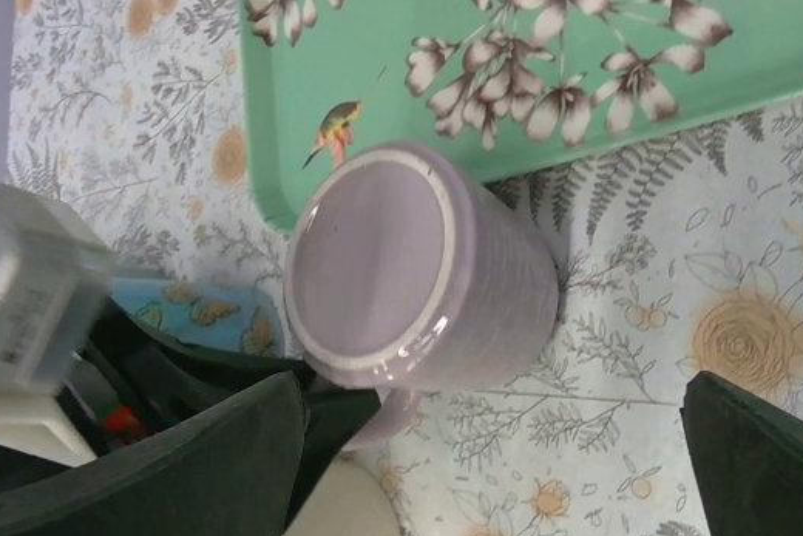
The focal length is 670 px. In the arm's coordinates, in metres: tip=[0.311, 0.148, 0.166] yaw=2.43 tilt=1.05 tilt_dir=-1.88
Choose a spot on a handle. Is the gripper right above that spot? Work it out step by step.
Handle: pixel (396, 414)
Where the gripper would land: (710, 359)
Offset right in the picture ≈ -0.148 m
Offset up in the picture ≈ -0.029 m
Picture right, in the arm's axes = (cos(yaw), sin(yaw)) = (cos(2.43), sin(2.43)) = (-0.757, 0.653)
Picture up, in the arm's axes = (-sin(yaw), cos(yaw)) = (-0.653, -0.757)
Move = offset right × picture right + offset up × picture up = -0.148 × (-0.757, 0.653) + (-0.029) × (-0.653, -0.757) = (0.131, -0.075) m
Goal = tip + move = (0.311, 0.148) + (0.131, -0.075) = (0.442, 0.073) m
Length of the move = √(0.131² + (-0.075)²) = 0.151 m
Lined up (within 0.02 m)? 0.151 ≥ 0.02, so no
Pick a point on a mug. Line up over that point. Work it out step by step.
Mug: pixel (419, 264)
Where the gripper would land: (710, 359)
Offset right in the picture ≈ -0.077 m
Offset up in the picture ≈ 0.037 m
Picture right, in the arm's axes = (cos(yaw), sin(yaw)) = (cos(2.43), sin(2.43)) = (-0.757, 0.653)
Picture up, in the arm's axes = (-sin(yaw), cos(yaw)) = (-0.653, -0.757)
Move = offset right × picture right + offset up × picture up = -0.077 × (-0.757, 0.653) + 0.037 × (-0.653, -0.757) = (0.034, -0.078) m
Goal = tip + move = (0.311, 0.148) + (0.034, -0.078) = (0.345, 0.070) m
Length of the move = √(0.034² + (-0.078)²) = 0.085 m
Lined up already (within 0.02 m)? 0.085 ≥ 0.02, so no
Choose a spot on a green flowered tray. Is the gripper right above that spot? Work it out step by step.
Green flowered tray: pixel (519, 44)
Where the gripper would land: (710, 359)
Offset right in the picture ≈ -0.088 m
Offset up in the picture ≈ 0.155 m
Picture right, in the arm's axes = (cos(yaw), sin(yaw)) = (cos(2.43), sin(2.43)) = (-0.757, 0.653)
Picture up, in the arm's axes = (-sin(yaw), cos(yaw)) = (-0.653, -0.757)
Move = offset right × picture right + offset up × picture up = -0.088 × (-0.757, 0.653) + 0.155 × (-0.653, -0.757) = (-0.035, -0.175) m
Goal = tip + move = (0.311, 0.148) + (-0.035, -0.175) = (0.276, -0.027) m
Length of the move = √((-0.035)² + (-0.175)²) = 0.178 m
Lined up (within 0.02 m)? 0.178 ≥ 0.02, so no
